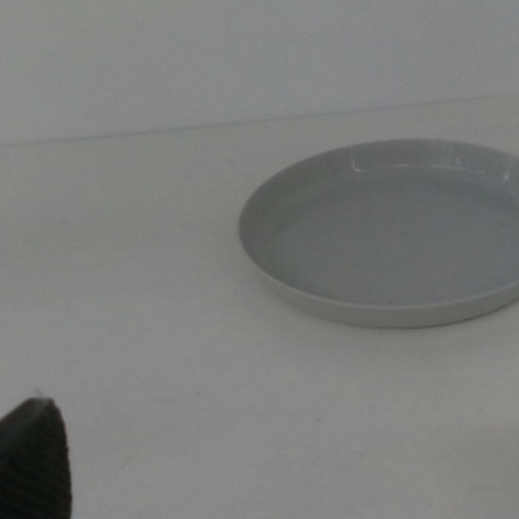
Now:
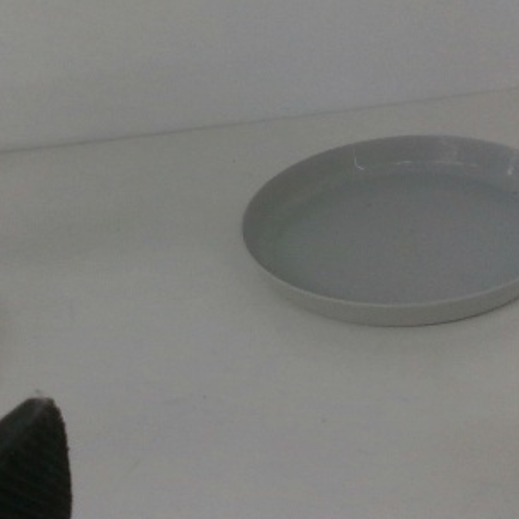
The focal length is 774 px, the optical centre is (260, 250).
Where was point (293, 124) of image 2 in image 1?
[291, 125]
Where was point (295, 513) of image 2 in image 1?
[287, 512]
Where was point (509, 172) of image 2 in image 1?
[506, 177]
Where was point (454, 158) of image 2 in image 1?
[451, 162]
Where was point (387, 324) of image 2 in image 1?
[382, 326]
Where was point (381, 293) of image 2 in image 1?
[376, 295]
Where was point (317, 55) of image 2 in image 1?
[317, 57]
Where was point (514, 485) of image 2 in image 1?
[506, 489]
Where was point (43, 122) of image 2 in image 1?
[41, 118]
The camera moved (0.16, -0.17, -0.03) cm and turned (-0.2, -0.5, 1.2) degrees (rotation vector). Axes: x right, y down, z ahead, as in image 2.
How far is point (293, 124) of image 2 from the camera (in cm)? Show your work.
Match in image 1: (291, 125)
Lens distortion: small
Corrected for the turn = (291, 125) rotated by (0.2, 0.5, -1.2) degrees = (295, 121)
Shift in y = 121 - 124 = -3 px, too small to triangulate
Estimated depth ≈ 60.8 cm
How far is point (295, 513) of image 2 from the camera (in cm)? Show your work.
Match in image 1: (287, 512)
Lens distortion: small
Corrected for the turn = (287, 512) rotated by (0.2, 0.5, -1.2) degrees = (299, 508)
Shift in y = 508 - 513 = -5 px, too small to triangulate
Estimated depth ≈ 30.3 cm
